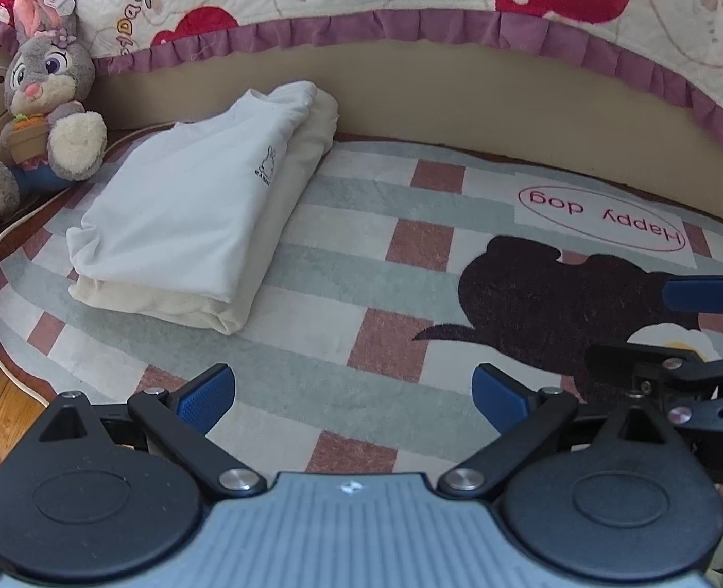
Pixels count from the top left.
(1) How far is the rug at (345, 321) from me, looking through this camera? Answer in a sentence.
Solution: The camera sees the rug at (345, 321) at a depth of 38.4 cm.
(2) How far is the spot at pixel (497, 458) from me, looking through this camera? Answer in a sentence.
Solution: The camera sees the spot at pixel (497, 458) at a depth of 6.9 cm.
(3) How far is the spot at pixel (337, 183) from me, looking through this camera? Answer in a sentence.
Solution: The camera sees the spot at pixel (337, 183) at a depth of 50.7 cm.
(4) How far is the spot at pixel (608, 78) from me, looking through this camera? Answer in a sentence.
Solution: The camera sees the spot at pixel (608, 78) at a depth of 35.5 cm.
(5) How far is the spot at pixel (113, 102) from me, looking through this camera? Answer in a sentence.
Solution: The camera sees the spot at pixel (113, 102) at a depth of 63.0 cm.
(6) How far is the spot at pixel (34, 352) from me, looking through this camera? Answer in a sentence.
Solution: The camera sees the spot at pixel (34, 352) at a depth of 37.3 cm.
